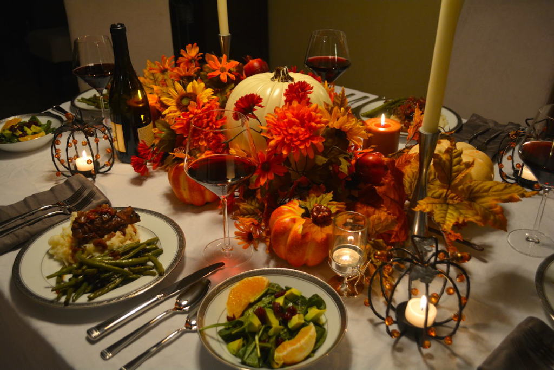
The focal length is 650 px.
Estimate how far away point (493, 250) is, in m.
1.041
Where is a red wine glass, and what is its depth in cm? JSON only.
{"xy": [221, 170], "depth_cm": 96.6}
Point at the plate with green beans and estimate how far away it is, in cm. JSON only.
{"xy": [100, 267], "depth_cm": 95.3}
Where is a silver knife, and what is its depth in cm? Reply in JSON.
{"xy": [149, 303], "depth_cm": 92.1}
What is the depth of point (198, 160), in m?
0.968
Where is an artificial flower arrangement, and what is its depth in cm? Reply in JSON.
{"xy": [308, 160], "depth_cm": 107.8}
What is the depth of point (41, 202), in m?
1.161
